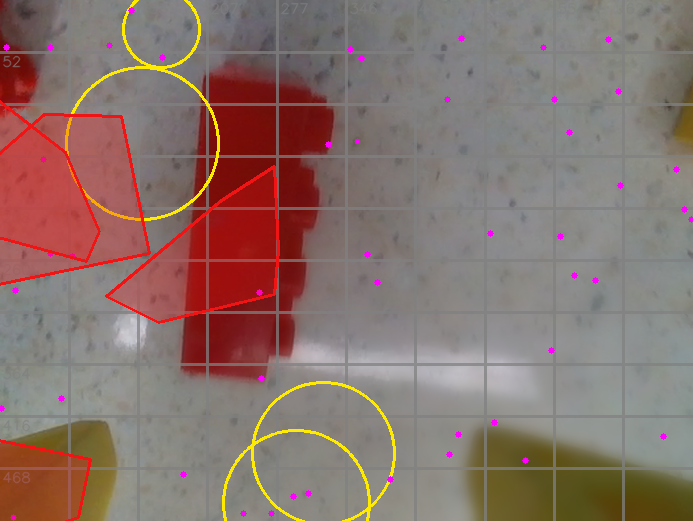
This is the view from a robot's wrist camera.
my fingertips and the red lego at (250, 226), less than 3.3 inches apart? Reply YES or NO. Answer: YES.
